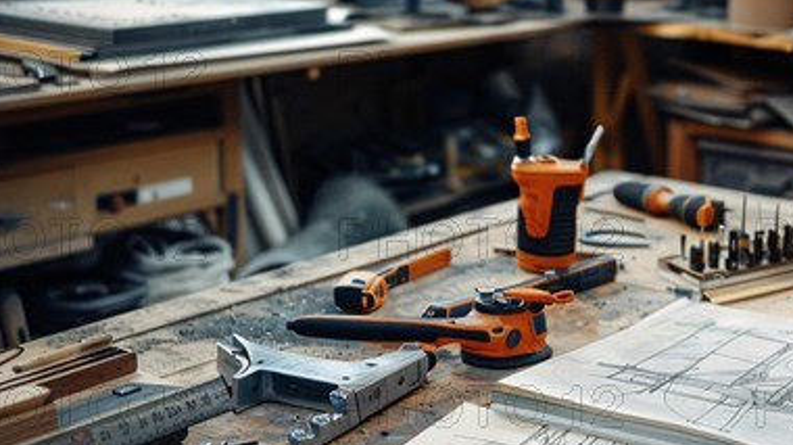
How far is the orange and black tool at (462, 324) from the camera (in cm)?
163.3
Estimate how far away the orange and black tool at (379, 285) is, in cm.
181.6
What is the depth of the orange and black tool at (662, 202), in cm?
224.2
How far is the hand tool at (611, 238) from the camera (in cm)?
214.1
